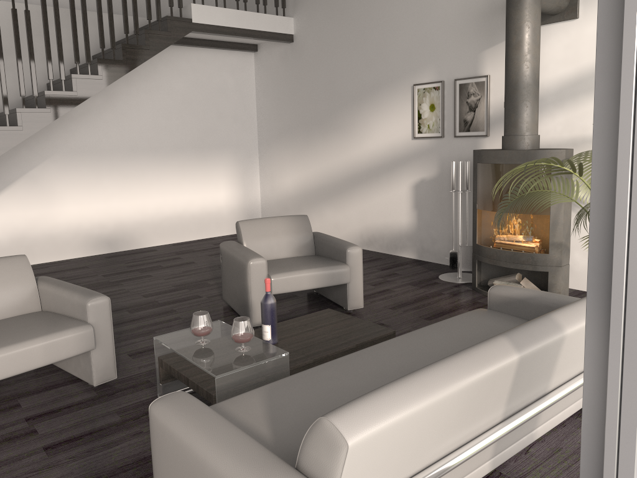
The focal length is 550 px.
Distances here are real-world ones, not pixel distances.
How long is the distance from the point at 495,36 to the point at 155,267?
429 centimetres

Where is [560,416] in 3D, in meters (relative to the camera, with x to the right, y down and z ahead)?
(0.98, 0.80, 2.22)

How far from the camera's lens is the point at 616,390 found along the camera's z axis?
1346 millimetres

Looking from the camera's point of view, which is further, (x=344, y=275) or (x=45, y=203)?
(x=45, y=203)

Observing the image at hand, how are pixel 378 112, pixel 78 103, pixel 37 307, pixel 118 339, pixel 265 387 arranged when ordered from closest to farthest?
1. pixel 265 387
2. pixel 37 307
3. pixel 118 339
4. pixel 78 103
5. pixel 378 112

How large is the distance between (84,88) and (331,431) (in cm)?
549

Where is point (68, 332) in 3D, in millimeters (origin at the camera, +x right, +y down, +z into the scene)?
(-1315, 605, 2903)

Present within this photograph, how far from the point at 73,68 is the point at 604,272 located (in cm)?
655

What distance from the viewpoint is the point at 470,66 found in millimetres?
5391

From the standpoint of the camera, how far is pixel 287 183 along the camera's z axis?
7956mm

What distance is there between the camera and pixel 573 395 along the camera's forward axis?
225 cm

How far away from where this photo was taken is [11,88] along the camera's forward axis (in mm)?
6258

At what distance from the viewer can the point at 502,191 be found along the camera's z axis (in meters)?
4.45

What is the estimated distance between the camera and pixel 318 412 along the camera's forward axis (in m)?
1.95

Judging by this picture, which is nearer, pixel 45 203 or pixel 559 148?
pixel 559 148

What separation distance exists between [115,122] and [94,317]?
4.55m

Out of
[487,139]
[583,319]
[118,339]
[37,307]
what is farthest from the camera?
[487,139]

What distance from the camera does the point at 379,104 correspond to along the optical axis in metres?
6.38

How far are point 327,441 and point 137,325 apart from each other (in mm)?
3255

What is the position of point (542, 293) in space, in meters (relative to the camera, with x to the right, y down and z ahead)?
(1.16, 0.39, 2.85)

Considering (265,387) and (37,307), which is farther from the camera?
(37,307)

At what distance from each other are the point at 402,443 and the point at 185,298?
3764 millimetres

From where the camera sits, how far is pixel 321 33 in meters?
7.01
